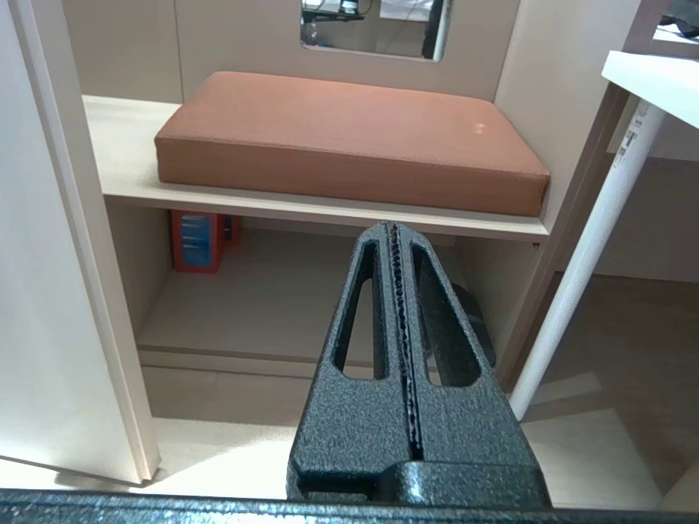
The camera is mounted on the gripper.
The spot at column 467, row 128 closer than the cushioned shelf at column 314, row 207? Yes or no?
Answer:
No.
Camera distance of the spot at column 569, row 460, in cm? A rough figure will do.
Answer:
95 cm.
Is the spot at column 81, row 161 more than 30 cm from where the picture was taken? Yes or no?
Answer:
Yes.
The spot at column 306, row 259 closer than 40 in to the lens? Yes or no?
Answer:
No.
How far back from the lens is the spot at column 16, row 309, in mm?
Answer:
615 mm.
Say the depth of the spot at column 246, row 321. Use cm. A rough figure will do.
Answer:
108 cm.
